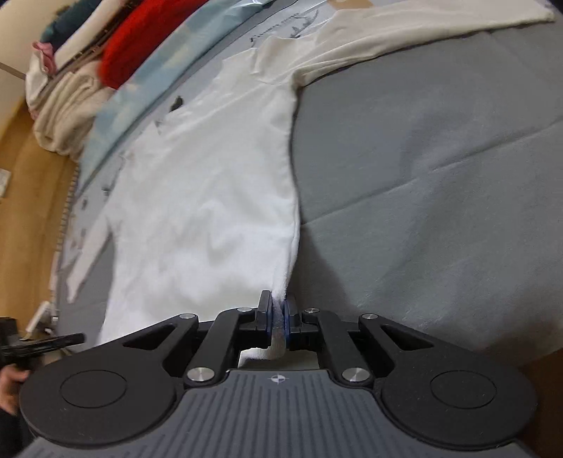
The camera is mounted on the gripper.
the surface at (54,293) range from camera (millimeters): 889
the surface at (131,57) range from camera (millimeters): 659
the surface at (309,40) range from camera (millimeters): 332
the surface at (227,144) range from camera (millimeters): 349
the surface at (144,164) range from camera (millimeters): 508
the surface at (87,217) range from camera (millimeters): 736
